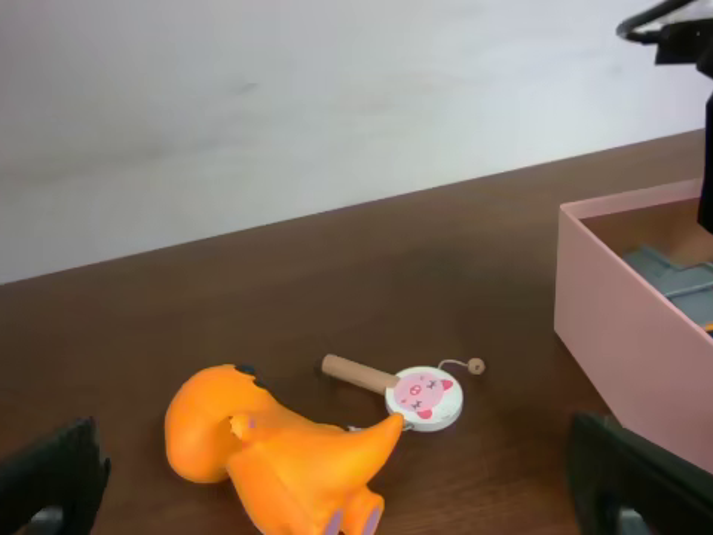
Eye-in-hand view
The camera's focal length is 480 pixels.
Of the point at (63, 193) and the point at (129, 326), the one sitting further away is the point at (63, 193).
Seen from the camera, of the point at (351, 492) and the point at (707, 149) the further one is the point at (707, 149).
Measured point to point, the point at (63, 193) and the point at (698, 238) are 25.0in apart.
Of the point at (244, 341) and the point at (698, 238), nearest the camera position is the point at (698, 238).
Measured point to point, the point at (129, 326) and the point at (484, 247) are 14.2in apart.
Seen from the camera, the point at (484, 247) lies at a depth of 19.1in.
